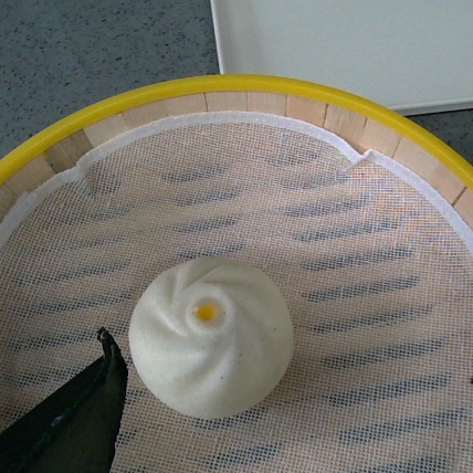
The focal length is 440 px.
[request] To look directly at the basket located at <353, 105>, should a person facing the camera head-on turn left or right?
[reply] Left
[request] Which half of the photo would you search to find the part of the basket located at <353, 105>, left or right?
[reply] Right
